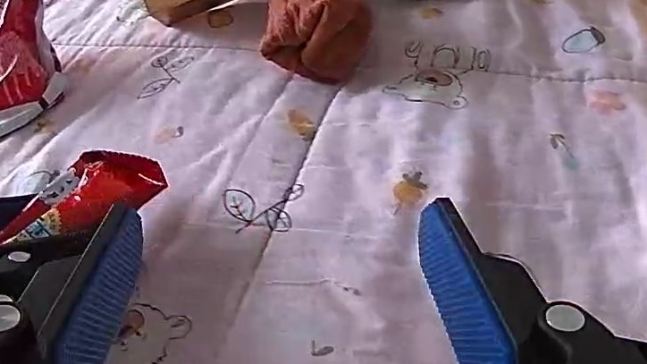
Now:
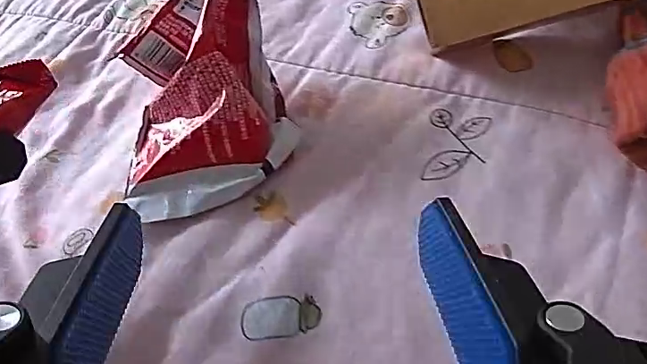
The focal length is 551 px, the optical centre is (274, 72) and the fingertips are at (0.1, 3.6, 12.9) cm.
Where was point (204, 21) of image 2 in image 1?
[5, 14]
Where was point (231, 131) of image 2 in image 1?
[19, 80]
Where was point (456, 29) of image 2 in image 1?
[162, 0]
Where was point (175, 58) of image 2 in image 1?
out of view
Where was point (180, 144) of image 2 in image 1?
out of view
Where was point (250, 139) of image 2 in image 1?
[32, 85]
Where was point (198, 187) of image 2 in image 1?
[1, 120]
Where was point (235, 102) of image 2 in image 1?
[22, 62]
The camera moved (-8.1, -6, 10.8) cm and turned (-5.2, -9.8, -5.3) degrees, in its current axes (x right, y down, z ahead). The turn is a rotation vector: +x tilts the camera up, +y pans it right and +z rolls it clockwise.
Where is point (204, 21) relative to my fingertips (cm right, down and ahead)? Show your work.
In image 1: (5, 14)
Lens distortion: too large to triangulate
Depth ≈ 23.2 cm
Right of the camera = (x - centre x) × depth / focal length = (204 - 274) × 23.2 / 551 = -2.9 cm
Down from the camera = (y - centre y) × depth / focal length = (21 - 72) × 23.2 / 551 = -2.1 cm
From the fingertips = (right, down, depth) - fingertips = (-2.9, -2.1, 23.2) - (0.1, 3.6, 12.9) = (-3.0, -5.7, 10.3) cm
Between the fingers? no
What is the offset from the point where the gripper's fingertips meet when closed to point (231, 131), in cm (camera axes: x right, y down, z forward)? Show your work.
In image 1: (19, 80)
Lens distortion: noticeable, but triangulation still works here
Corrected for the turn = (19, 80) rotated by (5.2, 9.8, 5.3) degrees = (128, 13)
Disparity in y = 13 - 131 = -118 px
Pixels from centre = 13 - 72 = -59 px
Depth = (focal length × move down - pixels from centre × move ahead) / disparity = (551 × (-6) - (-59) × 10.8) / (-118) = (-3306 - (-637.2)) / (-118) = -2668.8 / (-118) = 22.6 cm
Right of the camera = (x - centre x) × depth / focal length = (231 - 274) × 22.6 / 551 = -1.8 cm
Down from the camera = (y - centre y) × depth / focal length = (131 - 72) × 22.6 / 551 = 2.4 cm
From the fingertips = (right, down, depth) - fingertips = (-1.8, 2.4, 22.6) - (0.1, 3.6, 12.9) = (-1.9, -1.2, 9.7) cm
Between the fingers? no
